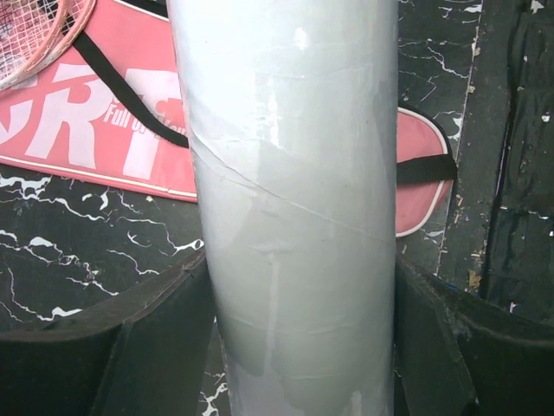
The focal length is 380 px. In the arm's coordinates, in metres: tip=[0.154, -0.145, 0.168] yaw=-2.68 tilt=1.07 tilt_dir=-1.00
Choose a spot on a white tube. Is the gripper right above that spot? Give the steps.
White tube: pixel (287, 62)
Spot straight below the gripper: (301, 256)
Error right in the picture ≈ 0.012 m (measured in the arm's xy plane; from this camera angle, the point appears left of the landing spot)
Error up in the picture ≈ 0.036 m
Picture right, in the arm's axes = (cos(yaw), sin(yaw)) = (cos(-2.68), sin(-2.68)) = (-0.895, -0.445)
Picture up, in the arm's axes = (-sin(yaw), cos(yaw)) = (0.445, -0.895)
Move = error right × picture right + error up × picture up = 0.012 × (-0.895, -0.445) + 0.036 × (0.445, -0.895) = (0.005, -0.038) m
Target = tip + move = (0.154, -0.145) + (0.005, -0.038) = (0.159, -0.183) m
Length of the move = √(0.005² + (-0.038)²) = 0.038 m
Lined up (within 0.02 m)? 0.038 ≥ 0.02, so no
